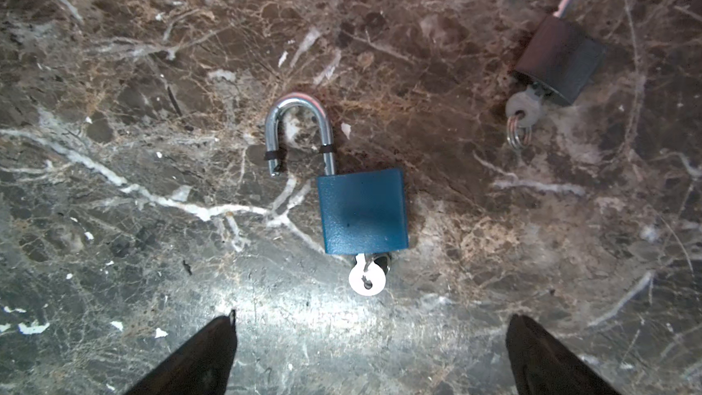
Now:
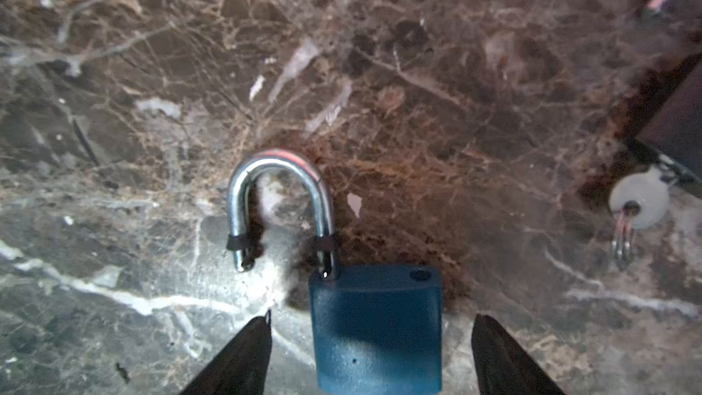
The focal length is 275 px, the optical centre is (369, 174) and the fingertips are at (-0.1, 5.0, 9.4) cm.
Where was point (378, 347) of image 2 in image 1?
[363, 214]
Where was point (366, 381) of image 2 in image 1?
[356, 239]
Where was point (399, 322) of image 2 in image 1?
[376, 195]
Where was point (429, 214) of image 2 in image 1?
[394, 133]
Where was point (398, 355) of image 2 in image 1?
[377, 219]
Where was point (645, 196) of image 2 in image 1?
[527, 105]
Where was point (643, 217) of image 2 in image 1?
[526, 119]
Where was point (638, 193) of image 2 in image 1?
[522, 104]
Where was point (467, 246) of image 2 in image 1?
[422, 154]
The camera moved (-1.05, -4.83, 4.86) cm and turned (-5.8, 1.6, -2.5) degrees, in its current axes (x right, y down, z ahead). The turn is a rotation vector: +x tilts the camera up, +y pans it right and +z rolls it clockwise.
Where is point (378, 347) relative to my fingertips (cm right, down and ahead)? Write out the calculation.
Match in image 1: (363, 214)
Lens distortion: small
With the camera's turn undone = (363, 214) rotated by (5.8, -1.6, 2.5) degrees = (354, 185)
Parallax in y = 185 - 347 = -162 px
Pixels from centre = 185 - 174 = 11 px
Depth = (focal length * move down - pixels from centre * move ahead) / parallax = (275 * (-4.83) - 11 * 4.86) / (-162) = (-1328.25 - 53.46) / (-162) = -1381.71 / (-162) = 8.5 cm
Right of the camera ~ 0.3 cm
Down from the camera ~ 5.0 cm
From the fingertips = (right, down, depth) - fingertips = (0.3, 5.0, 8.5) - (-0.1, 5.0, 9.4) = (0.4, 0.0, -0.9) cm
Would the fingertips close on that exact spot? yes
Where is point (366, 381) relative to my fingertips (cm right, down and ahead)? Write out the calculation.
Match in image 1: (356, 239)
Lens distortion: small
With the camera's turn undone = (356, 239) rotated by (5.8, -1.6, 2.5) degrees = (346, 210)
Parallax in y = 210 - 381 = -171 px
Pixels from centre = 210 - 174 = 36 px
Depth = (focal length * move down - pixels from centre * move ahead) / parallax = (275 * (-4.83) - 36 * 4.86) / (-171) = (-1328.25 - 174.96) / (-171) = -1503.21 / (-171) = 8.8 cm
Right of the camera ~ -0.1 cm
Down from the camera ~ 6.2 cm
From the fingertips = (right, down, depth) - fingertips = (-0.1, 6.2, 8.8) - (-0.1, 5.0, 9.4) = (0.0, 1.2, -0.6) cm
Would the fingertips close on that exact spot? yes
